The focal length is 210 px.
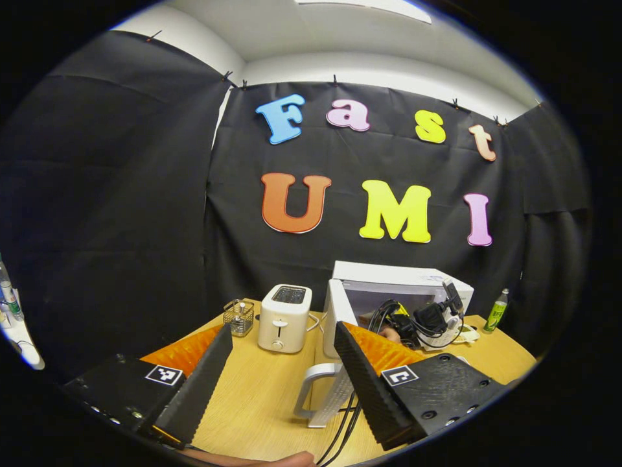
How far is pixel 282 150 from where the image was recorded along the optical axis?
84.8 cm

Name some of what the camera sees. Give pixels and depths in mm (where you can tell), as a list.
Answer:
- white handle (312, 389)
- white toaster (284, 318): 423 mm
- small wire basket (239, 316)
- green bottle (496, 311)

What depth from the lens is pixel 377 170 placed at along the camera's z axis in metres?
0.839

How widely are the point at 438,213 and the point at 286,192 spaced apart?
68.1 centimetres

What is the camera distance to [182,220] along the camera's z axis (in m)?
0.684

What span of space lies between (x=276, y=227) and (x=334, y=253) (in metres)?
0.267

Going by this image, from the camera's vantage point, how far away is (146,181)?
50.9 cm

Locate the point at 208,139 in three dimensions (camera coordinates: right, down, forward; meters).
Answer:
(-0.432, -0.474, 0.738)

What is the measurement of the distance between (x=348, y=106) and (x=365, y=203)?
0.562m

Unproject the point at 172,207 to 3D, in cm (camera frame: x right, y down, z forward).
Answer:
(-50.5, -11.1, 63.5)

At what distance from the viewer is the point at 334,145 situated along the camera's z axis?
0.842 meters

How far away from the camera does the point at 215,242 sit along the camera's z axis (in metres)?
0.829

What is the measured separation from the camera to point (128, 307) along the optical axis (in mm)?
454

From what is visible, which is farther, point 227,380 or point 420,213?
point 420,213

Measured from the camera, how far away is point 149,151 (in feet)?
1.614

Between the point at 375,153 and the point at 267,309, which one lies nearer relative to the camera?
the point at 267,309

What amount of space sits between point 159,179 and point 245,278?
584 mm
